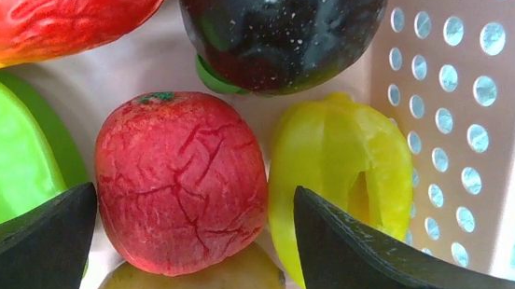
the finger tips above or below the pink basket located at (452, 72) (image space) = below
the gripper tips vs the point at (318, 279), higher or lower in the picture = higher
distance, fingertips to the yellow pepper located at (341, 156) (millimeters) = 55
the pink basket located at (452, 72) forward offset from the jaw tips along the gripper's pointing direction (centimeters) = 1.8
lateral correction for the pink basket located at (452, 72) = right
